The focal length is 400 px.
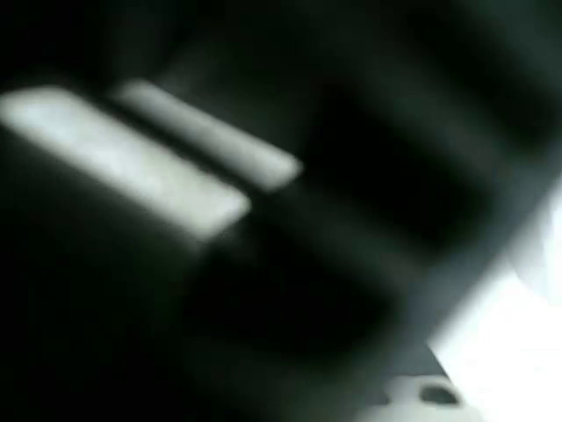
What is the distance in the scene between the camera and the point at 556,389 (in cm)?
14.5

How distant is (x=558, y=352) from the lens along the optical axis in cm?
14.1
